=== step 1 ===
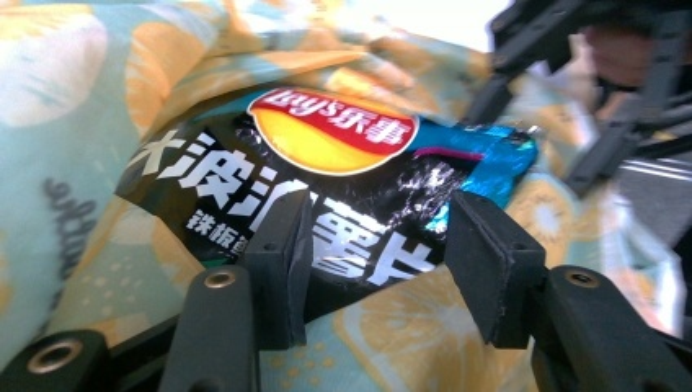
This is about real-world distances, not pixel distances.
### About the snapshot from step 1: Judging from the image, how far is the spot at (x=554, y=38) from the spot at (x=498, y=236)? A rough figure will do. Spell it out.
Sixteen centimetres.

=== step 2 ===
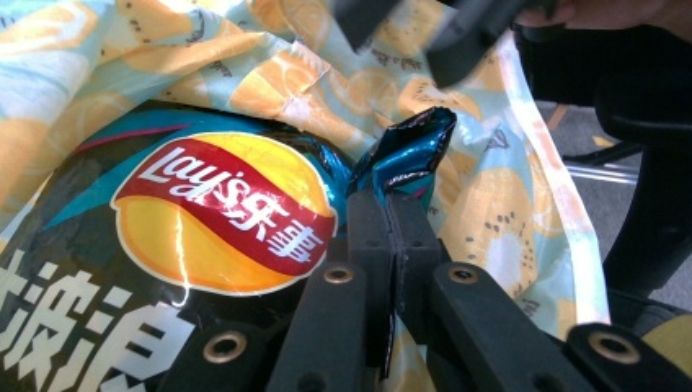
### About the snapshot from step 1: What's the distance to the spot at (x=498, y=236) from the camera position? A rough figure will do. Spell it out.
Seven centimetres.

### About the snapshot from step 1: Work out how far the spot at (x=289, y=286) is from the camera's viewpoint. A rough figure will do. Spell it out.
Seven centimetres.

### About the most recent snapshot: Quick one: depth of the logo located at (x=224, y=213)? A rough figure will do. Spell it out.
Twelve centimetres.

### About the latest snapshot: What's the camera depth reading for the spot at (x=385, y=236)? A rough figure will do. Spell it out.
Nine centimetres.

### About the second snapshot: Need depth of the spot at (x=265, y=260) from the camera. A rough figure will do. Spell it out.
Ten centimetres.

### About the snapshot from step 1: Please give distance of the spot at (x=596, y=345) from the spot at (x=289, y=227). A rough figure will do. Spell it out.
Six centimetres.

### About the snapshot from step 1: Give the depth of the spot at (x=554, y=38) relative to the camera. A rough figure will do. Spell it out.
Eighteen centimetres.

